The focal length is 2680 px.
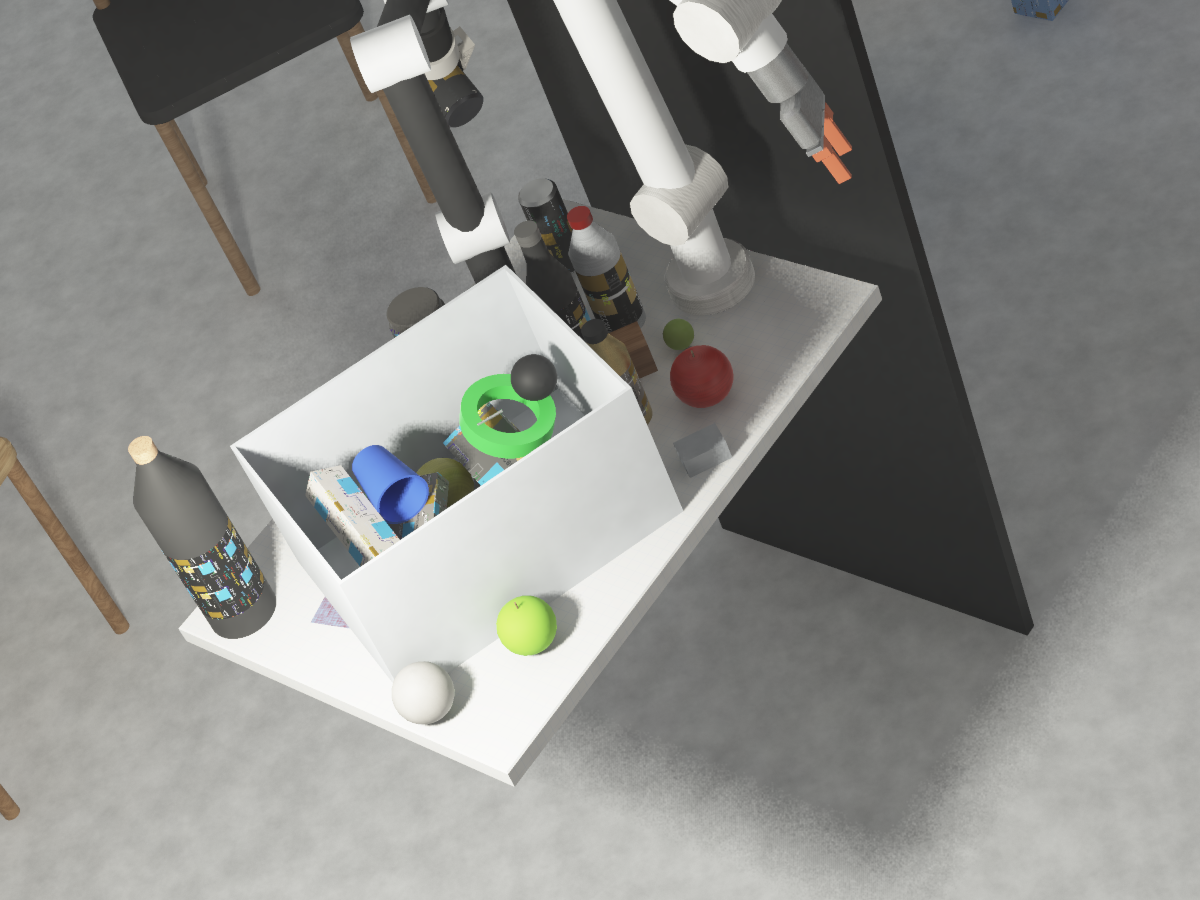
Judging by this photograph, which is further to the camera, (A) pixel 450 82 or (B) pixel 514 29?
(B) pixel 514 29

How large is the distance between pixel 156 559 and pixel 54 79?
1.512m

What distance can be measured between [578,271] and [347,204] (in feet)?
5.990

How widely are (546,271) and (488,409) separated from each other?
0.607ft

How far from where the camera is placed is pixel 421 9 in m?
3.336

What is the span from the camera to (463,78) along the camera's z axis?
12.204ft

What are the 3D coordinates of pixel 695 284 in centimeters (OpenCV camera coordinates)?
(12.2, -21.1, 341.8)

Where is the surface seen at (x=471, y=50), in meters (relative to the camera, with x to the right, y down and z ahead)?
(-0.177, -0.551, 3.697)

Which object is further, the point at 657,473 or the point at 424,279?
the point at 424,279

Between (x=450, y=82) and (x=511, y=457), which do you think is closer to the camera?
(x=511, y=457)

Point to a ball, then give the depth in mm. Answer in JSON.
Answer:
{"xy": [533, 377], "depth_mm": 3205}

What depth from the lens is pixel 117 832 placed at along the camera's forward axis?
4.230 meters

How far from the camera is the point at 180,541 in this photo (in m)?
3.158

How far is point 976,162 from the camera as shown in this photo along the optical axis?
4.678 meters

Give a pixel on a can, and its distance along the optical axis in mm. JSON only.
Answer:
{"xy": [548, 217], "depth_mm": 3481}

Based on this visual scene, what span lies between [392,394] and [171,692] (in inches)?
51.04

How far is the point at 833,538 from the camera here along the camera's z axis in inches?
160.94

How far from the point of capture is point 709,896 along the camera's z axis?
150.30 inches

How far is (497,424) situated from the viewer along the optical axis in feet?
10.763
